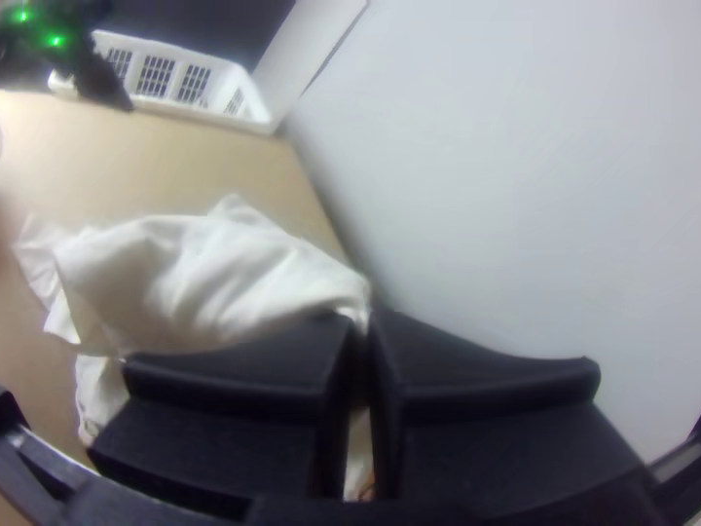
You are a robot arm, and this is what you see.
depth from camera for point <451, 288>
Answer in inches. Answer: 26.1 inches
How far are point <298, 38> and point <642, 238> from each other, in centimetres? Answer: 137.0 centimetres
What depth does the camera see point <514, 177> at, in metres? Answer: 0.557 metres
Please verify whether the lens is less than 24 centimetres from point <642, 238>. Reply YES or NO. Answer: NO
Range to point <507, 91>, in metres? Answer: 0.554 metres
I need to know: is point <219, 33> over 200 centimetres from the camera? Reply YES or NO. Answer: NO
